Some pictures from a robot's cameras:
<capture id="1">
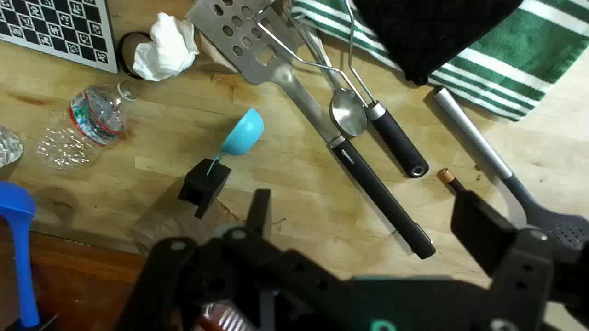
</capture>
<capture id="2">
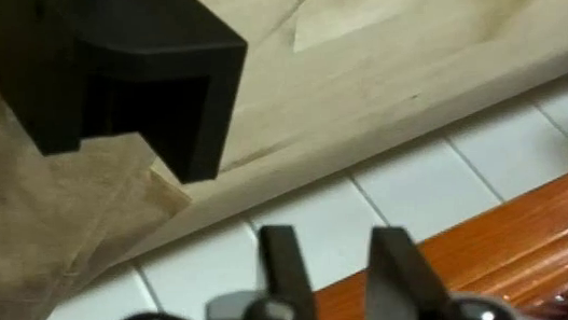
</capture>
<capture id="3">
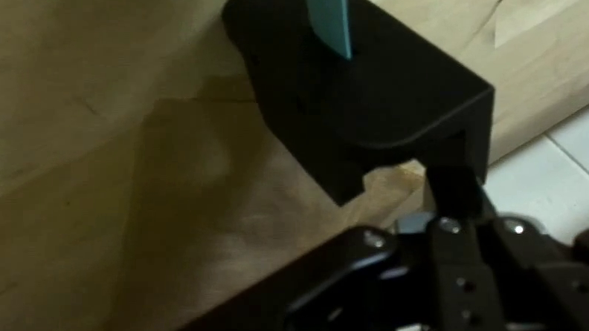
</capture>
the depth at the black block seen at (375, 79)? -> Estimated at 14.9 cm.
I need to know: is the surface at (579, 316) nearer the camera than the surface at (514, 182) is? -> yes
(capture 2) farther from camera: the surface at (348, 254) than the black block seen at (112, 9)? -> yes
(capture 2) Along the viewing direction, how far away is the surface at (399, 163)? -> The depth is 54.7 cm.
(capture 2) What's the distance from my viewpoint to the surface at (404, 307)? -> About 14.6 cm.
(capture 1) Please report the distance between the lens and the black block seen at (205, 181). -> I'd estimate 44.0 cm.
